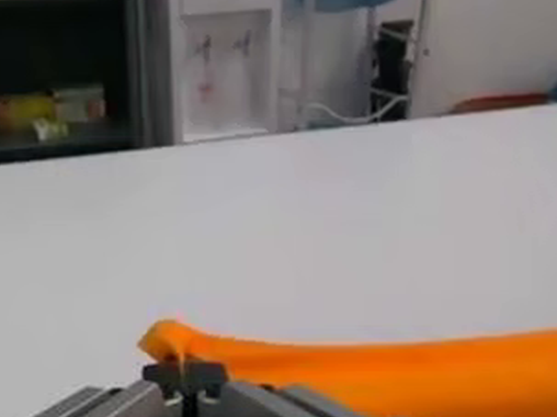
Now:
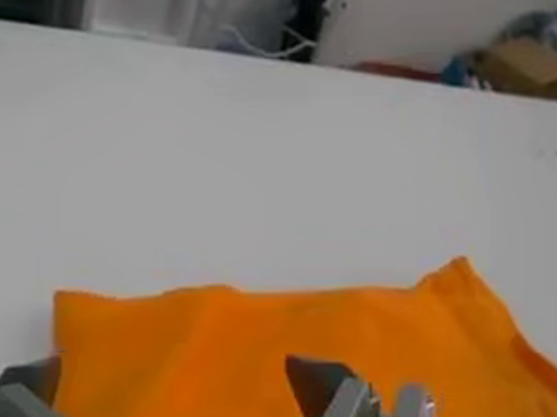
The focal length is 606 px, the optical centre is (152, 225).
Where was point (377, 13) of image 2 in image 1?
[464, 51]
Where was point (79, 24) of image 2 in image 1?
[171, 139]
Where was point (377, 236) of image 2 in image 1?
[529, 275]
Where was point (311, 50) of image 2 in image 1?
[404, 103]
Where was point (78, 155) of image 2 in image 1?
[200, 260]
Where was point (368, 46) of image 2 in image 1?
[463, 85]
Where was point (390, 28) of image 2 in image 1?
[482, 61]
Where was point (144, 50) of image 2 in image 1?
[239, 148]
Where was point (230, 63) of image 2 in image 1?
[326, 139]
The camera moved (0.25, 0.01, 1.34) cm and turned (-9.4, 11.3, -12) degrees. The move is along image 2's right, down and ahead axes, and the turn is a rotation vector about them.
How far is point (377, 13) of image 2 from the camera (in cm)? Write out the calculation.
Same point in image 1: (464, 51)
Lens distortion: small
Corrected for the turn = (464, 51) rotated by (9.4, -11.3, 12) degrees = (375, 14)
Disparity in x = 375 − 377 = -2 px, too small to triangulate
Estimated depth ≈ 215.6 cm
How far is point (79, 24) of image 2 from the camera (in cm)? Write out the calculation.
Same point in image 1: (171, 139)
Lens distortion: small
Corrected for the turn = (171, 139) rotated by (9.4, -11.3, 12) degrees = (79, 26)
Disparity in y = 26 − 24 = 2 px, too small to triangulate
Estimated depth ≈ 155.8 cm
